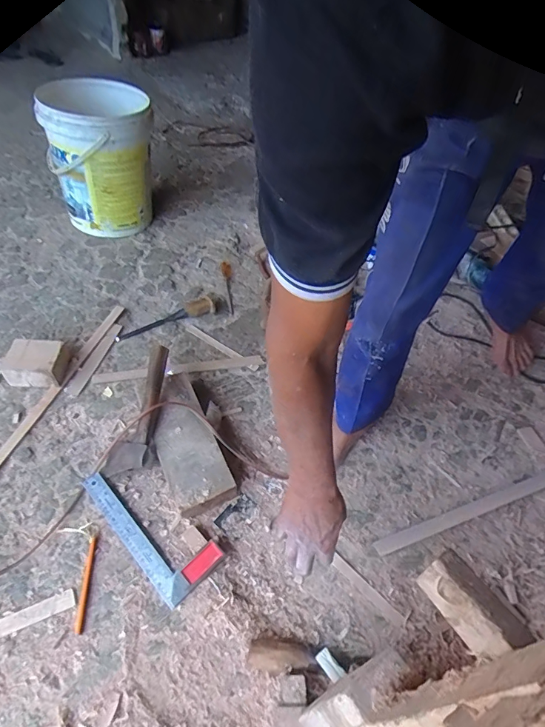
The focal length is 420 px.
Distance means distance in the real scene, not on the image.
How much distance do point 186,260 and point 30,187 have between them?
0.695 meters

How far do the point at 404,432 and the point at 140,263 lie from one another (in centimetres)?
91.1

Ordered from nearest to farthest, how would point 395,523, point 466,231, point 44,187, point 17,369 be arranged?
point 466,231, point 395,523, point 17,369, point 44,187

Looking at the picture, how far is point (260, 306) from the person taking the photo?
4.007 feet

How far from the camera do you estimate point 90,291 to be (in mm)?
1202

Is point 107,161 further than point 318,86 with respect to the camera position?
Yes

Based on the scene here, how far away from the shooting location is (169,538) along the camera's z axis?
80.2 centimetres

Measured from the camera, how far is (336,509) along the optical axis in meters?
0.558

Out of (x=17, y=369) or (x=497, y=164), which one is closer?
(x=497, y=164)

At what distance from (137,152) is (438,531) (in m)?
1.246

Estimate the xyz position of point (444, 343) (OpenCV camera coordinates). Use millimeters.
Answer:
(482, -57, 1188)

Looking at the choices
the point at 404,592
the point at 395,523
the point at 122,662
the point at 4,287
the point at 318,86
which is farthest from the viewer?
the point at 4,287

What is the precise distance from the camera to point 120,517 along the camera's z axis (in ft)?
2.658

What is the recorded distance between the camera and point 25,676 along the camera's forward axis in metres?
0.652

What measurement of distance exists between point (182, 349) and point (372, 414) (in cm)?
52.2

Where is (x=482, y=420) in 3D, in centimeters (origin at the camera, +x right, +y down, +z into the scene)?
(51.2, 14.0, 103.4)

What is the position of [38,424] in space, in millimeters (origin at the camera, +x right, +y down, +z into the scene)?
(-513, 134, 928)

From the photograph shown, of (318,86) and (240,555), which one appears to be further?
(240,555)

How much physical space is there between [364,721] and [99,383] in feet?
2.715

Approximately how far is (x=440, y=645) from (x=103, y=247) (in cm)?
133.0

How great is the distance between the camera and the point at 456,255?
582 mm

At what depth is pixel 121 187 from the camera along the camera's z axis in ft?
4.167

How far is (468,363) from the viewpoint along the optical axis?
1.146 metres
